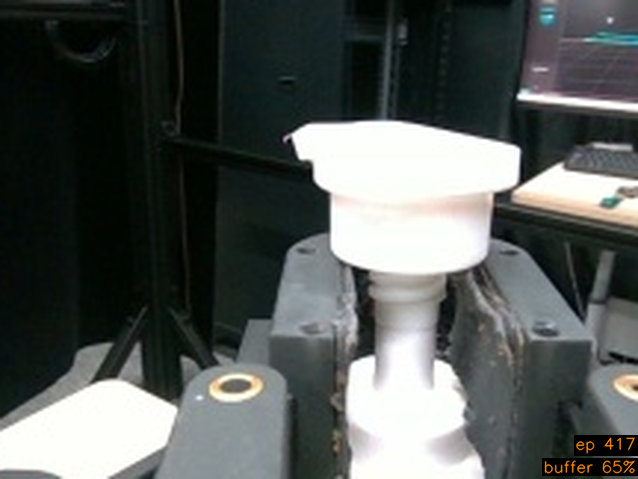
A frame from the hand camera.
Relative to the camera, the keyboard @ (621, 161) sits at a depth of 1.43 meters.
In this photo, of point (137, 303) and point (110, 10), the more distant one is point (137, 303).
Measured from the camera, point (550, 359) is 0.07 meters away.
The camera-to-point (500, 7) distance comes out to 1.69 meters.
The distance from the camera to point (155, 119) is 1.55 meters.
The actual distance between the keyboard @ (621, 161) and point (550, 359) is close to 1.52 meters.
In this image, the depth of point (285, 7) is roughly 1.61 meters.
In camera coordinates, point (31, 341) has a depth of 1.61 meters.
